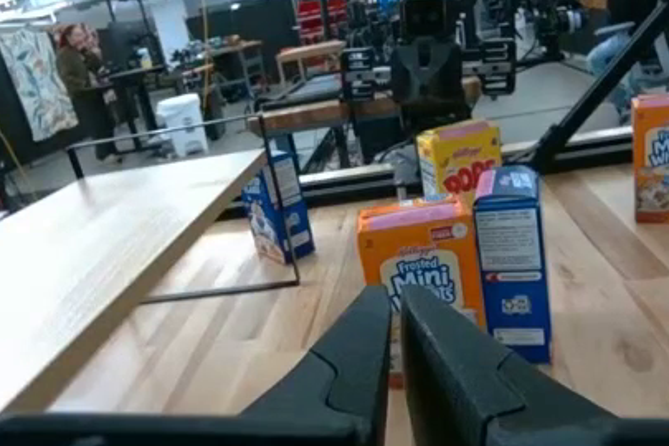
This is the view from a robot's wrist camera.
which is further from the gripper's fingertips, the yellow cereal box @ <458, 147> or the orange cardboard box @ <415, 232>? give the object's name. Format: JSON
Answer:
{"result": "yellow cereal box"}
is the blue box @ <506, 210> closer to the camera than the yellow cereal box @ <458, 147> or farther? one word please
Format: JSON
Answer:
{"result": "closer"}
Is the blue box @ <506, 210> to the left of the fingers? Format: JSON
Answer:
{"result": false}
